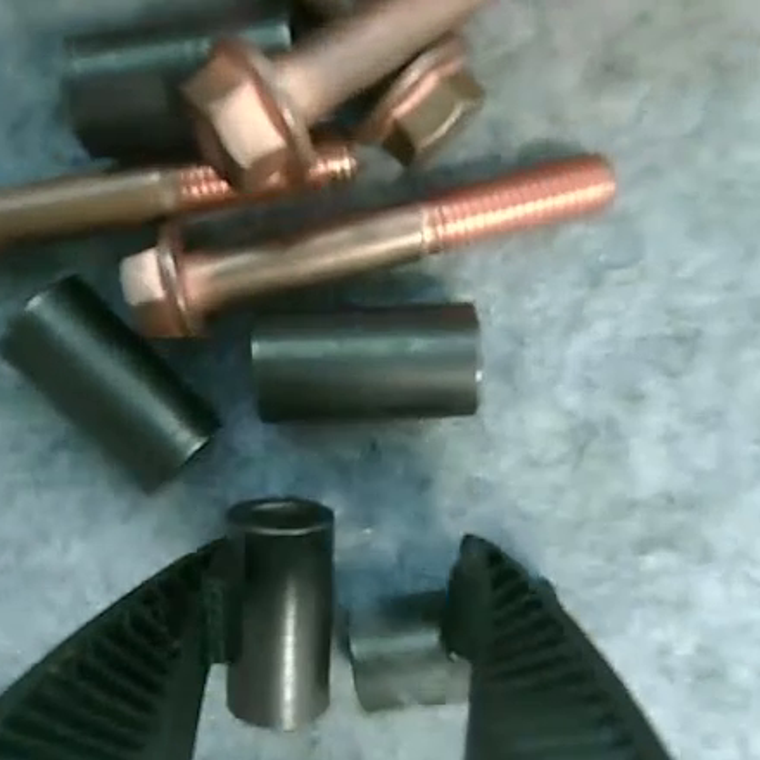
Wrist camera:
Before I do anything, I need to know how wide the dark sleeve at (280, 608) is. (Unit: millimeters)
15 mm
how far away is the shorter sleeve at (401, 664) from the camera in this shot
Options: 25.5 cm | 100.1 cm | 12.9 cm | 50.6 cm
12.9 cm
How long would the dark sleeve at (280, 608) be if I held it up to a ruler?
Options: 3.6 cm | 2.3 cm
3.6 cm
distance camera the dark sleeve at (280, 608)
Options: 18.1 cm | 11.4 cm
11.4 cm
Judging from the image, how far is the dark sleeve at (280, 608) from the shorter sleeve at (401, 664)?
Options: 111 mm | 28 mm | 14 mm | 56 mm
28 mm
